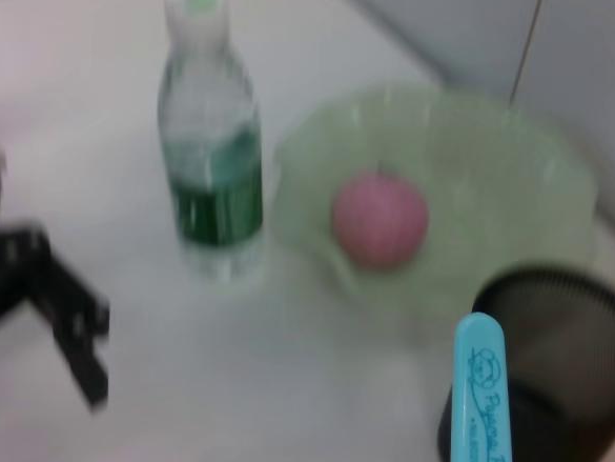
<question>What's the distance from my viewpoint to the spot at (305, 174)? Answer in m.</question>
<answer>0.448 metres.</answer>
<question>As seen in the photo, which lies farther from the camera: the spot at (572, 33) or the spot at (242, 216)?</question>
<answer>The spot at (572, 33).</answer>
<question>Estimate the distance between the camera and the spot at (225, 372). Answer in m.</question>
<answer>0.384 metres.</answer>
<question>What is the true 3D distance from the spot at (305, 174) to the spot at (225, 372)? Answer in m.</question>
<answer>0.148 metres.</answer>
